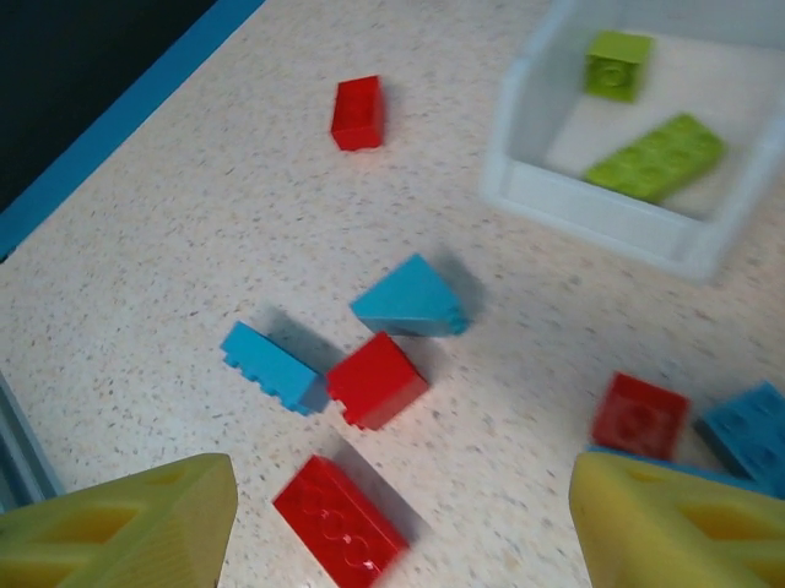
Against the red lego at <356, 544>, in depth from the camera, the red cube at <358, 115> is farther.
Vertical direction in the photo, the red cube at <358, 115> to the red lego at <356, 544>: down.
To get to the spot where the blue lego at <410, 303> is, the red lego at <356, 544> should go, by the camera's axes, 2.6 centimetres to the right, 11.1 centimetres up and 2.9 centimetres forward.
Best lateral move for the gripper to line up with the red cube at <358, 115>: left.
